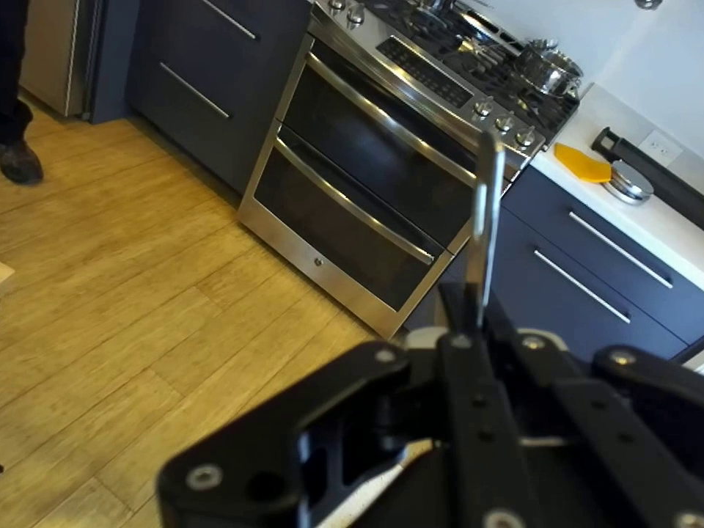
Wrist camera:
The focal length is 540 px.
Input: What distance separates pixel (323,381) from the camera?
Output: 0.4 feet
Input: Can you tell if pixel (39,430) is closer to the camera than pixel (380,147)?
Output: Yes
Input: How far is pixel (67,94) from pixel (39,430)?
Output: 4.5 feet
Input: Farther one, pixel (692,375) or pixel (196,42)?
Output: Pixel (196,42)
